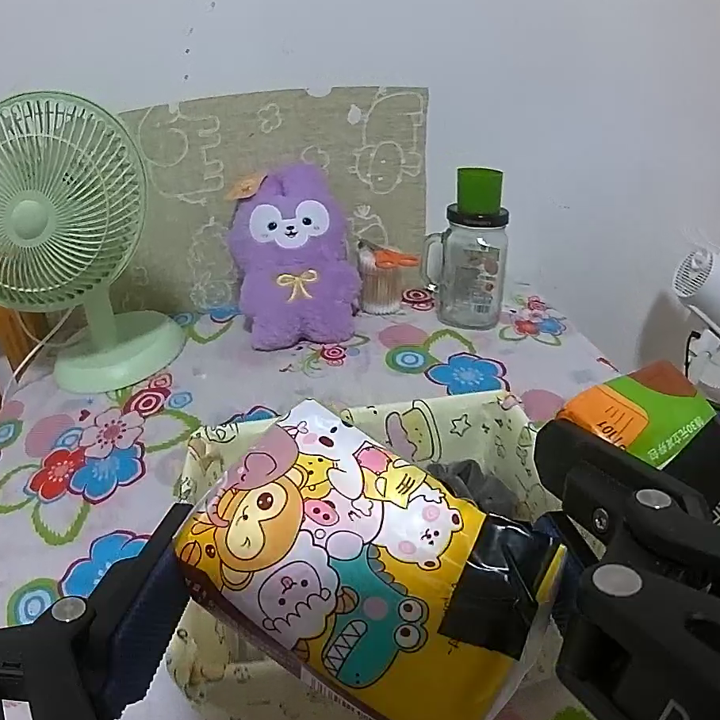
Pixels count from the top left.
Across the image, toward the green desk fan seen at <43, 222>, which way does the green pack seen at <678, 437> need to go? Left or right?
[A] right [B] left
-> B
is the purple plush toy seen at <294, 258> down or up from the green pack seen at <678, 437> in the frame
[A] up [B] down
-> A
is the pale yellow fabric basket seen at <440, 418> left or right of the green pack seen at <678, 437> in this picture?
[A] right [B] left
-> B
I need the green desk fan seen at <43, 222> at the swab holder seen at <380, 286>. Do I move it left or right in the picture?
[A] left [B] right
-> B
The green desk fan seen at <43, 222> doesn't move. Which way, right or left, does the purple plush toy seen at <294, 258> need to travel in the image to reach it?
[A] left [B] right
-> A
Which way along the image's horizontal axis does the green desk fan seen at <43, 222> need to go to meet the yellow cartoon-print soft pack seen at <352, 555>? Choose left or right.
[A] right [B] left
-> A
